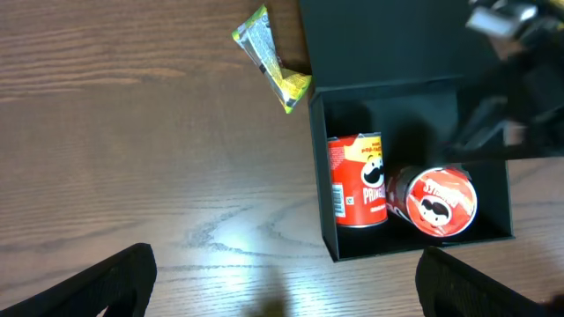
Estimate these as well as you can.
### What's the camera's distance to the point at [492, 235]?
0.312 meters

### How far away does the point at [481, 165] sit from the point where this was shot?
0.340 meters

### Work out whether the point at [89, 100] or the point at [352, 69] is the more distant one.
the point at [89, 100]

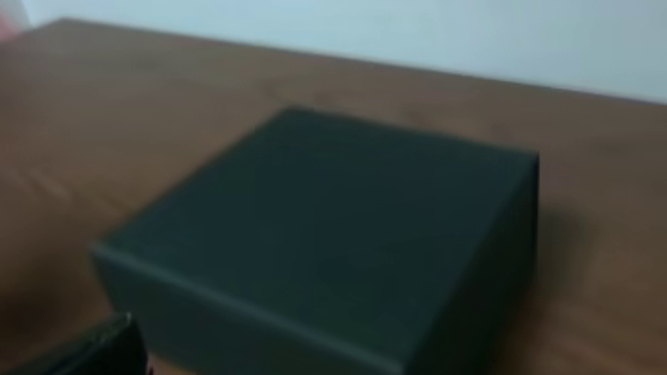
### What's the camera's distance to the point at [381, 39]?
0.725 meters

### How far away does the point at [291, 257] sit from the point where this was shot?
0.317 meters

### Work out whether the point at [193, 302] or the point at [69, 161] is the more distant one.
the point at [69, 161]

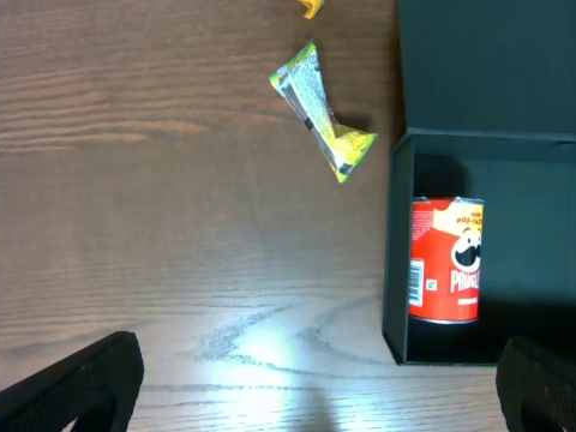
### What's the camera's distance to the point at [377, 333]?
0.377 meters

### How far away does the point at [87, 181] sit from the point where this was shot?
0.404 meters

